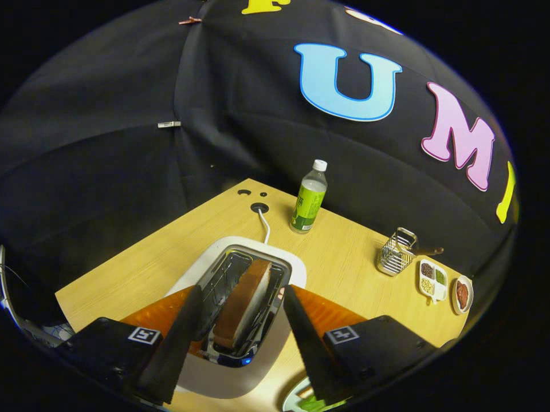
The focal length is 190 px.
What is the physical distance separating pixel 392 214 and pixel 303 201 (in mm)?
358

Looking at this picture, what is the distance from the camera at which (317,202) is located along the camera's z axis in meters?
0.447

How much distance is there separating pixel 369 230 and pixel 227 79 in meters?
0.797

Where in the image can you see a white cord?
[265, 224]

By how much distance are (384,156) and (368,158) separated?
57 millimetres

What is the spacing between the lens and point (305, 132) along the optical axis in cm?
56.9

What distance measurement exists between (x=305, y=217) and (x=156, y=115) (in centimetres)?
69.4

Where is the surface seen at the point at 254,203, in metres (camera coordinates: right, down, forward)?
(-0.064, -0.008, 0.593)

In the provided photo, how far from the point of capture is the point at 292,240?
0.475m

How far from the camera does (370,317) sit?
0.293 m

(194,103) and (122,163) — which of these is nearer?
(122,163)

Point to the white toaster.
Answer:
(242, 343)

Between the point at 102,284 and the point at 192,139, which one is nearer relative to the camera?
the point at 102,284

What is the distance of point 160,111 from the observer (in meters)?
0.552

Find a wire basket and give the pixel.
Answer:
(396, 253)

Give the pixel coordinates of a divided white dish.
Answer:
(433, 279)

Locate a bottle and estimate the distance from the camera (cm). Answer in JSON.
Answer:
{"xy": [309, 197], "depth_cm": 44.3}

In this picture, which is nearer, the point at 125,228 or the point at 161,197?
the point at 125,228

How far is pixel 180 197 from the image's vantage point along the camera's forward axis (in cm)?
83.3

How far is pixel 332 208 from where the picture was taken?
0.659m

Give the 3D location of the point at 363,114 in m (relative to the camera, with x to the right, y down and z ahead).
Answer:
(0.275, -0.310, 0.454)

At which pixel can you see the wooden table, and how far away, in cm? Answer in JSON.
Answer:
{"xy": [351, 269], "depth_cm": 41.0}

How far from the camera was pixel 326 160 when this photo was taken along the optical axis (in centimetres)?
58.8
